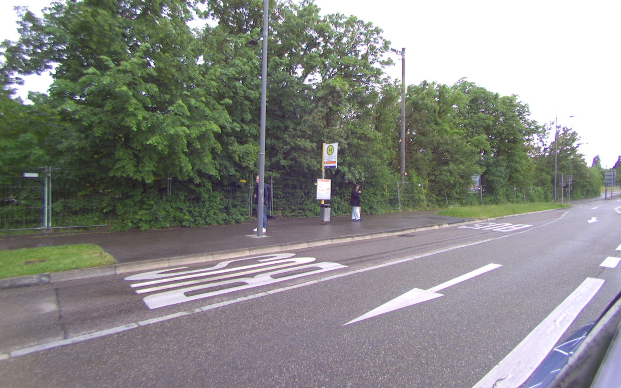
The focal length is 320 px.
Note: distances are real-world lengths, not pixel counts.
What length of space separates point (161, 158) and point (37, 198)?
3888 millimetres

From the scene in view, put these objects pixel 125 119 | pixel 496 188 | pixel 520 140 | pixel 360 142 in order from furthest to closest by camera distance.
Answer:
pixel 520 140 > pixel 496 188 > pixel 360 142 > pixel 125 119

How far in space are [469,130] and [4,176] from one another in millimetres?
35016

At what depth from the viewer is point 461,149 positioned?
27741mm

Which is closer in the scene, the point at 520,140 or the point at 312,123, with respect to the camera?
the point at 312,123

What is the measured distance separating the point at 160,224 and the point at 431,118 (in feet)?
85.3

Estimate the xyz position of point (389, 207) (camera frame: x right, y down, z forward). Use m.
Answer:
(5.38, 1.06, 20.84)

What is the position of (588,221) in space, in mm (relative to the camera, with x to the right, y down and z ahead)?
(14875, 1575, 16914)

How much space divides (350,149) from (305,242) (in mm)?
9164

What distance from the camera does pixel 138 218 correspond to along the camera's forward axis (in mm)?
10969

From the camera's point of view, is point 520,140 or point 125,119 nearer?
point 125,119

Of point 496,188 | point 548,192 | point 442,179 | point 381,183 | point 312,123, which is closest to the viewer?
point 312,123

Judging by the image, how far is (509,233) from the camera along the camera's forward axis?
41.0 feet

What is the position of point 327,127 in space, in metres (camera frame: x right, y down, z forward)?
(1.13, -3.21, 17.00)

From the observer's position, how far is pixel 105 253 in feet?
23.0

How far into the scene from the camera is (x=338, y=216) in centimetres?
1732

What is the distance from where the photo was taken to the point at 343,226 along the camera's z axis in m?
12.6

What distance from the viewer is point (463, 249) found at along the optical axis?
879 centimetres

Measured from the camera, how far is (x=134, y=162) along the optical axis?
32.0ft

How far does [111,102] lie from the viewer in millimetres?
8935

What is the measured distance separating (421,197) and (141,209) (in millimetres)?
19067

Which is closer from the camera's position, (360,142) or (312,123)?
(312,123)

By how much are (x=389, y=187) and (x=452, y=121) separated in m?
12.9
